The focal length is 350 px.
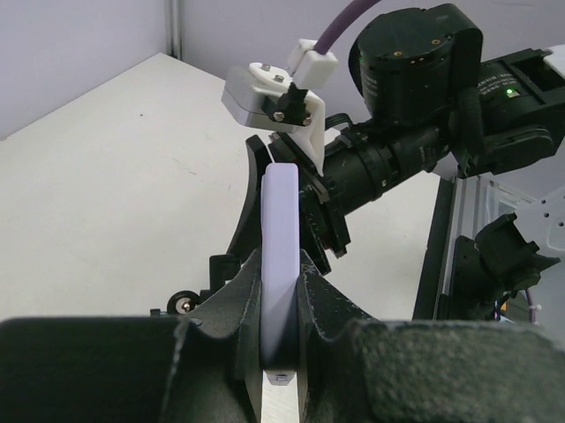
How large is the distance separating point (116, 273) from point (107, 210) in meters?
0.110

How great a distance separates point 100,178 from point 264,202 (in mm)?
511

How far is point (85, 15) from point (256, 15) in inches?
12.55

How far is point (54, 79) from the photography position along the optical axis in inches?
23.52

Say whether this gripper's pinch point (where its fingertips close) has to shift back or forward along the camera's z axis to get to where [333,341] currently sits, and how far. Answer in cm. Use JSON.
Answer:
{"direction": "back", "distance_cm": 10.7}

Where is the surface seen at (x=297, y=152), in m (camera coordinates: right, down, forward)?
(0.009, -0.043, 0.234)

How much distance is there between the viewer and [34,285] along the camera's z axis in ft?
1.380

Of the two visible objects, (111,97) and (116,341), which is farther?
(111,97)

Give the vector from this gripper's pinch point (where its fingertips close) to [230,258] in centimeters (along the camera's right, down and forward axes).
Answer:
(-4.2, 1.6, 13.0)

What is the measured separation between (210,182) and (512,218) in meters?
0.451

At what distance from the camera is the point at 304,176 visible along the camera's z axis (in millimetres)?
230

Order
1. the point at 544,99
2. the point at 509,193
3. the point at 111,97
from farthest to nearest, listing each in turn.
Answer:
1. the point at 509,193
2. the point at 111,97
3. the point at 544,99

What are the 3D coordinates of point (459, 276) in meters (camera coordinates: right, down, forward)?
(0.275, 0.094, 0.543)

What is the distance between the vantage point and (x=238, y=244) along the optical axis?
0.292 metres

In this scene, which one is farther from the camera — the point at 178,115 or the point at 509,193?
the point at 509,193

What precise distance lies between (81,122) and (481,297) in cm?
72.7

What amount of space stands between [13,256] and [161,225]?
0.603 ft

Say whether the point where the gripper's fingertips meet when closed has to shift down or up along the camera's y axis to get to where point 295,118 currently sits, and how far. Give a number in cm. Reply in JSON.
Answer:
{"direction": "up", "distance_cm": 7.4}

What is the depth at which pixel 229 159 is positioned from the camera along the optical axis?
0.629m

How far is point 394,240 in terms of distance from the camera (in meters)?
0.589

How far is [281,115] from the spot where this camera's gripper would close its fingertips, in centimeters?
8.6

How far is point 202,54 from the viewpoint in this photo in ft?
2.709

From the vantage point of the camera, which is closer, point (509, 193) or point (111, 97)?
point (111, 97)

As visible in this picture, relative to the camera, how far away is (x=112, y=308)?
1.388 feet

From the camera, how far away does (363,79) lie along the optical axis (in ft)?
0.765

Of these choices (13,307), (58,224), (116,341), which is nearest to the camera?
(116,341)

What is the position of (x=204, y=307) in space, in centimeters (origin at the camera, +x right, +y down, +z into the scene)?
(-2.0, 2.3, 8.5)
